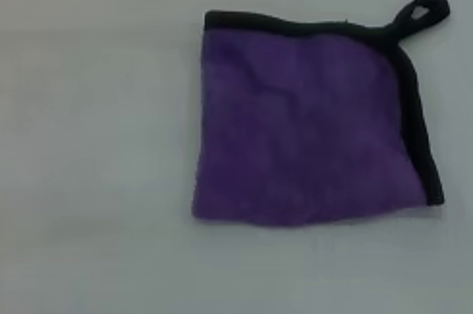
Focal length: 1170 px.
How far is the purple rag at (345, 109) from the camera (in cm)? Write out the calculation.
Actual span ≈ 10.6 cm
Endpoints: (204, 106), (422, 112)
Apparent span = √((422 − 204)² + (112 − 106)²) = 218 px
Distance = focal length × actual span / apparent span = 1170 × 10.6 / 218 = 56.9 cm
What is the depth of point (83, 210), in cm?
55.3
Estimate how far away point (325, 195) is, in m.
0.553
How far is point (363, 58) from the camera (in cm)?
58.2
